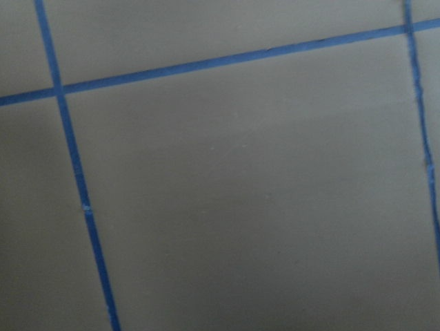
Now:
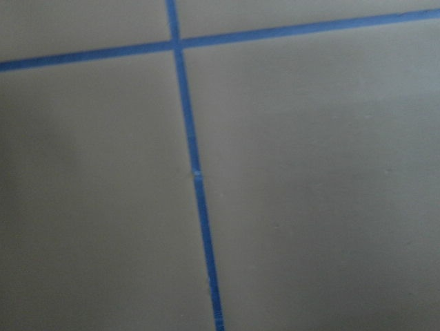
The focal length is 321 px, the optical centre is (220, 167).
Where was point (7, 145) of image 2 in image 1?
out of view
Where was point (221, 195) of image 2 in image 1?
[112, 227]
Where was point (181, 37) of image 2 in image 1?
[63, 84]
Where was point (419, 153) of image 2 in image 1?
[298, 177]
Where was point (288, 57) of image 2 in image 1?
[164, 96]
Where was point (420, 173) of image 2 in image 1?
[300, 195]
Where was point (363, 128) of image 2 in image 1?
[241, 156]
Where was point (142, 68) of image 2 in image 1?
[28, 114]
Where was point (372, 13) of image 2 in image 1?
[240, 51]
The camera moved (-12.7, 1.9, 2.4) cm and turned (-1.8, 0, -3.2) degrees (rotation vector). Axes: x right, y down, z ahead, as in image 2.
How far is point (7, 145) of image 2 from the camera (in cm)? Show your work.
Same point in image 1: out of view, so can't triangulate
Depth by eye ≈ 32.4 cm
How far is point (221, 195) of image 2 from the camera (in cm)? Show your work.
Same point in image 1: (112, 227)
Lens distortion: small
Without the rotation = (112, 227) rotated by (1.8, 0, 3.2) degrees = (110, 211)
Disparity in x = 110 − 221 = -111 px
Pixels from centre = 110 − 220 = -110 px
Depth = (focal length × move right − pixels from centre × move ahead) / disparity = (321 × (-12.7) − (-110) × 2.4) / (-111) = (-4076.7 − (-264)) / (-111) = -3812.7 / (-111) = 34.3 cm
